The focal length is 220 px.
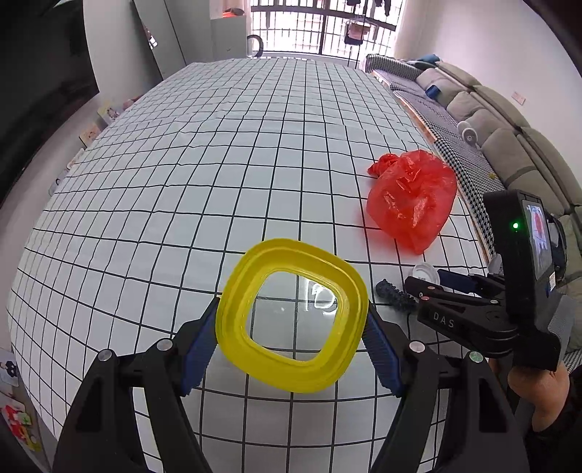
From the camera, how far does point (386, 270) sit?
0.228 m

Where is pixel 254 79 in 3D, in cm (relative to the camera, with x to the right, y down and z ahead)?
(-10.7, -47.6, 51.4)

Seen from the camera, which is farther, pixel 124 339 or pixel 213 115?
pixel 213 115

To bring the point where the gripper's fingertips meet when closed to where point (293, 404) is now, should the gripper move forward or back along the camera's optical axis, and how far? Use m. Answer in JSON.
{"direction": "forward", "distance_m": 0.025}

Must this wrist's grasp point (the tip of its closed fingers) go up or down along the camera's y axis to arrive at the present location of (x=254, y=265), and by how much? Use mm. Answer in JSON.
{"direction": "up", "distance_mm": 24}

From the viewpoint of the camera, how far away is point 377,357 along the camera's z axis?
0.080m

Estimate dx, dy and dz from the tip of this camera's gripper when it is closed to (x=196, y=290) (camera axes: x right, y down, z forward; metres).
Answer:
(-0.093, 0.012, 0.073)

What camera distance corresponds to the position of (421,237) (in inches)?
8.34

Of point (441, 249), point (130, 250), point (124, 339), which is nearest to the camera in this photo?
point (124, 339)

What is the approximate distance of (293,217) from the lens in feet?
0.844

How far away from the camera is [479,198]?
75.4 cm

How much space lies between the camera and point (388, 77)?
1.675 metres

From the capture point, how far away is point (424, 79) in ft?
5.527

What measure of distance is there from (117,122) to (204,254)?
547 mm

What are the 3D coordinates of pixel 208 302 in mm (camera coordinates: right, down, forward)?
(-79, 56, 198)

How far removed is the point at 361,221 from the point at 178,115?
0.440 m

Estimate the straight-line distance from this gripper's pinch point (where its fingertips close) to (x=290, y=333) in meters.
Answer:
0.074

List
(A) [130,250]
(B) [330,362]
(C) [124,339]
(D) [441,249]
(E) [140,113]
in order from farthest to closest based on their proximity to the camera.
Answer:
1. (E) [140,113]
2. (D) [441,249]
3. (A) [130,250]
4. (C) [124,339]
5. (B) [330,362]

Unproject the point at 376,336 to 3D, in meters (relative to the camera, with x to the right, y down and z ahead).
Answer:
(0.036, 0.039, 0.084)

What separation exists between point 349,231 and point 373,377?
160 mm

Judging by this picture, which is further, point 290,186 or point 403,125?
point 403,125

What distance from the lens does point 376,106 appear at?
0.468 meters

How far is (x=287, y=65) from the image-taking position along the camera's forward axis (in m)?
0.631

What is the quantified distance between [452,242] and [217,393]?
334mm

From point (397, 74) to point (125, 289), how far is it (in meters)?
3.005

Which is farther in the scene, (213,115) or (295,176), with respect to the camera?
(213,115)

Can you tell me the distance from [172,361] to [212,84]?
696mm
